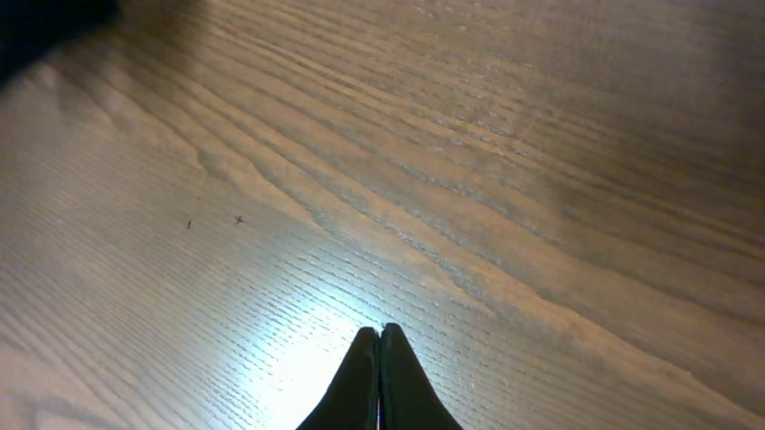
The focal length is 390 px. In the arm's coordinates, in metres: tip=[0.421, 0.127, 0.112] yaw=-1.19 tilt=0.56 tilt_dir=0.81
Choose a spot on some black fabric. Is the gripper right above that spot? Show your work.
Black fabric: pixel (41, 23)
Where the gripper would land: (435, 292)
Gap right in the image ≈ -0.305 m
Gap up in the image ≈ 0.195 m
Image right, in the arm's axes = (cos(yaw), sin(yaw)) = (cos(-1.19), sin(-1.19)) = (0.372, -0.928)
Image up, in the arm's axes = (-sin(yaw), cos(yaw)) = (0.928, 0.372)
Move = gap right · image right + gap up · image up = -0.305 · (0.372, -0.928) + 0.195 · (0.928, 0.372) = (0.068, 0.356) m
New position = tip + move = (0.421, 0.127) + (0.068, 0.356) = (0.489, 0.483) m
Length of the move = √(0.068² + 0.356²) = 0.362 m
Lined up (within 0.02 m)? 0.362 ≥ 0.02, so no
